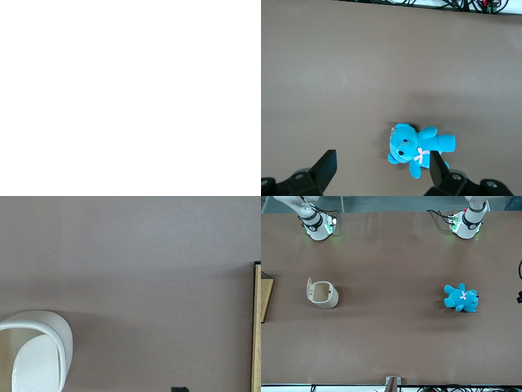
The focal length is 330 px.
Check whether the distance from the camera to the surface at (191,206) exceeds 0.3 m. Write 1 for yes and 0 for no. 1
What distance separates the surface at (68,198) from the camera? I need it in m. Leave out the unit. 0.580
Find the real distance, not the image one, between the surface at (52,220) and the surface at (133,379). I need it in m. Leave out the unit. 0.333
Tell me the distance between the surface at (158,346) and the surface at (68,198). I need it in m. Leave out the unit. 0.322
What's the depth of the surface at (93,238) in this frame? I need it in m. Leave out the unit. 0.591
